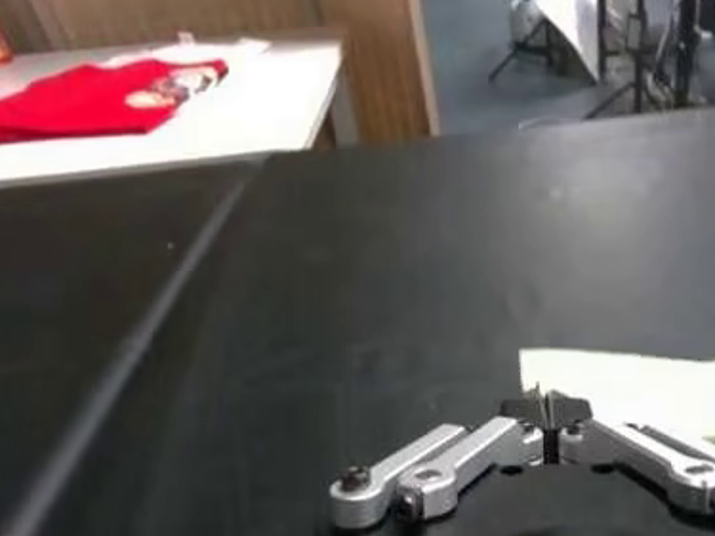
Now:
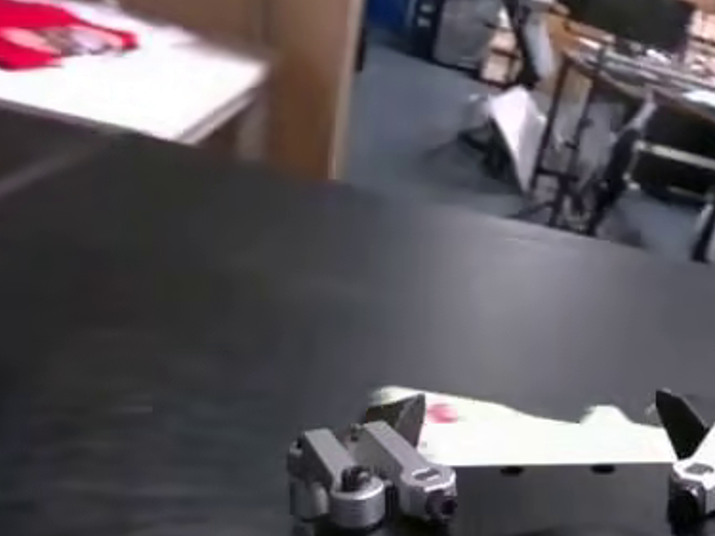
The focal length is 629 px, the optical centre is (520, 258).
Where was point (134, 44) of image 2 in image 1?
[225, 69]
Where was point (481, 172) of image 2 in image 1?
[548, 75]
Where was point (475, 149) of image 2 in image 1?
[535, 54]
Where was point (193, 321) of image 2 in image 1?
[426, 310]
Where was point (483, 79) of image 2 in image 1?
out of view
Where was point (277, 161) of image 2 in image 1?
[377, 133]
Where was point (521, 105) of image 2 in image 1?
out of view
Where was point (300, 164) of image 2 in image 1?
[401, 129]
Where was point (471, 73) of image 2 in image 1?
out of view
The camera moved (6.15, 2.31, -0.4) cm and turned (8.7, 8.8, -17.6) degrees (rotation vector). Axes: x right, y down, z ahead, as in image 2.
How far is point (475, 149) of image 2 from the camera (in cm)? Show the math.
Same point in image 1: (535, 54)
Lens distortion: small
Corrected for the turn = (535, 54) rotated by (-8.7, -8.8, 17.6) degrees = (485, 153)
Shift in x = 485 − 475 = 10 px
Pixels from centre = 485 − 520 = -35 px
Depth = (focal length × move right − pixels from centre × move ahead) / shift = (629 × 6.15 − (-35) × (-0.4)) / 10 = (3868.35 − 14) / 10 = 3854.35 / 10 = 385.4 cm
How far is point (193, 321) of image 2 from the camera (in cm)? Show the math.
Same point in image 1: (426, 310)
Lens distortion: small
Corrected for the turn = (426, 310) rotated by (-8.7, -8.8, 17.6) degrees = (295, 362)
Shift in x = 295 − 193 = 102 px
Pixels from centre = 295 − 520 = -225 px
Depth = (focal length × move right − pixels from centre × move ahead) / shift = (629 × 6.15 − (-225) × (-0.4)) / 102 = (3868.35 − 90) / 102 = 3778.35 / 102 = 37.0 cm
